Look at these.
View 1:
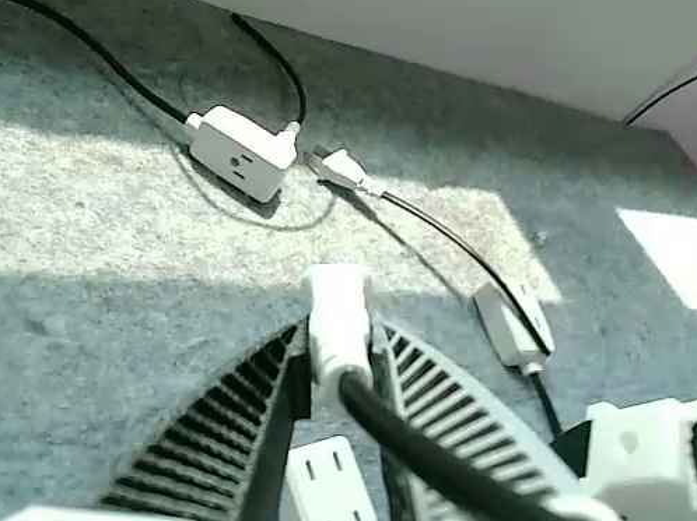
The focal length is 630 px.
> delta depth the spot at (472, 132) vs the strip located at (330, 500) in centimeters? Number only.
26.6
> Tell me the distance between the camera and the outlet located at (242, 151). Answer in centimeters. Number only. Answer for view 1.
32.0
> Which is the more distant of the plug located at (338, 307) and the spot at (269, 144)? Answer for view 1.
spot at (269, 144)
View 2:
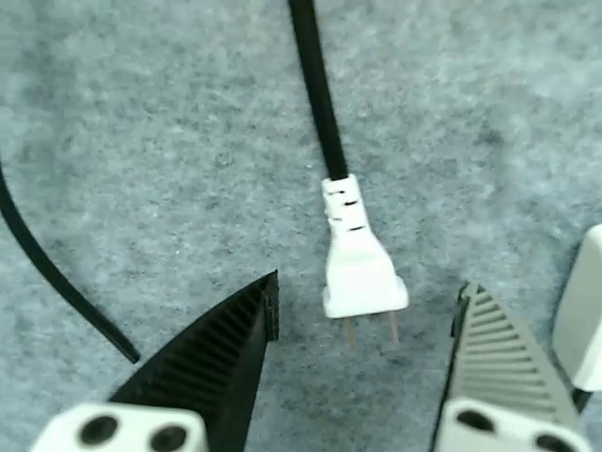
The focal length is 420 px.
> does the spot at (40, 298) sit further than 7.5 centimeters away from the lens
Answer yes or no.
Yes.
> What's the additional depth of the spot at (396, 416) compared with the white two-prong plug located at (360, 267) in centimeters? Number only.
3.9
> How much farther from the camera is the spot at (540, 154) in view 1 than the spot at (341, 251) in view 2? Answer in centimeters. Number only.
40.7
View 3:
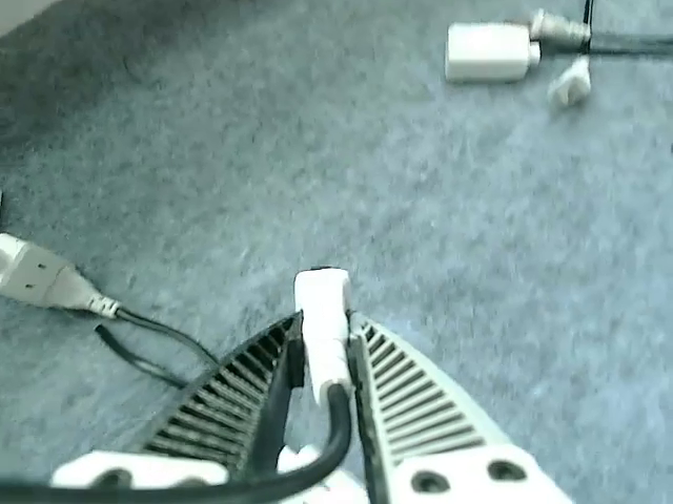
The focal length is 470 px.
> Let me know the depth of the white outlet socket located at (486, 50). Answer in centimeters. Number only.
29.5
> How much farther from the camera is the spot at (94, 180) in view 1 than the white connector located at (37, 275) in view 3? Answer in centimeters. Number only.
4.2
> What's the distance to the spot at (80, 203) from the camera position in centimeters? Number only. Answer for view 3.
30.3
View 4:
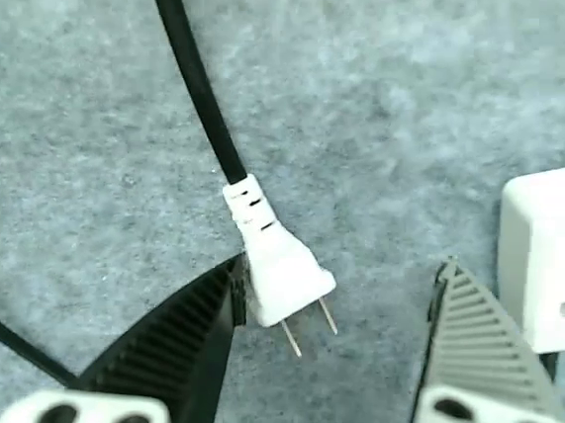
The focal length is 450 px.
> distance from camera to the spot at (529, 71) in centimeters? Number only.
11.0
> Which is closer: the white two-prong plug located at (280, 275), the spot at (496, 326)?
spot at (496, 326)
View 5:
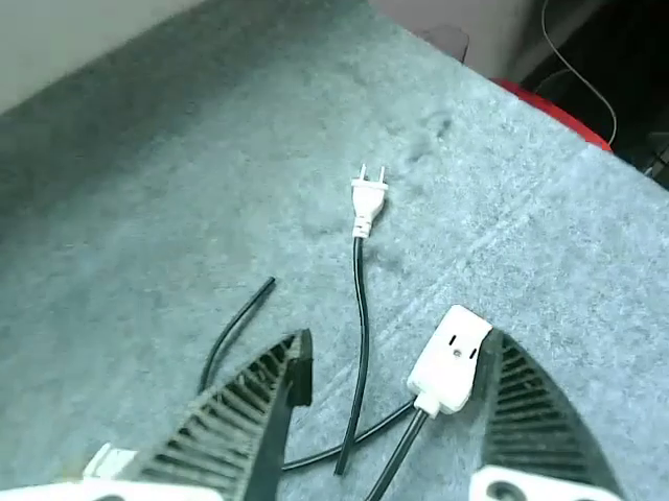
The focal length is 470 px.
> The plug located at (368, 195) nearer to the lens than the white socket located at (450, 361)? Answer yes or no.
No.
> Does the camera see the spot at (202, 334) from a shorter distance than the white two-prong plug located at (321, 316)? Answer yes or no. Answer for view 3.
No.
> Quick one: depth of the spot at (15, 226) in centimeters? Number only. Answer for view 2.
12.0
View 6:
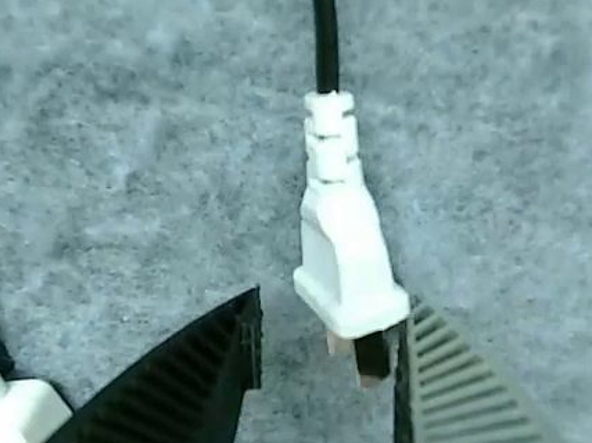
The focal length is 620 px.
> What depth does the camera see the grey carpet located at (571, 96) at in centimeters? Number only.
11.9
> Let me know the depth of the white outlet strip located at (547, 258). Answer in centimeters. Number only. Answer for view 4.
10.8
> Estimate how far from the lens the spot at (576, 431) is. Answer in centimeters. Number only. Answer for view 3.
23.9
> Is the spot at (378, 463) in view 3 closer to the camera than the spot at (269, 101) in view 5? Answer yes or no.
Yes.
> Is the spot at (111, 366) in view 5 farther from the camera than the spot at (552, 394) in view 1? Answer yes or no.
No.
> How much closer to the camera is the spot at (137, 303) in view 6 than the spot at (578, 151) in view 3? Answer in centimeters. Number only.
14.6
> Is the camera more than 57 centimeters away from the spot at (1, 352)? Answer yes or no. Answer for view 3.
No.
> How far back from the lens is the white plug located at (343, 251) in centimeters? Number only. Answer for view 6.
11.3
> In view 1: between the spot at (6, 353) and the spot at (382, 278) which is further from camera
spot at (382, 278)
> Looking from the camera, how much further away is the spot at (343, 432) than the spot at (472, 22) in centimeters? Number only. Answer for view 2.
6.6
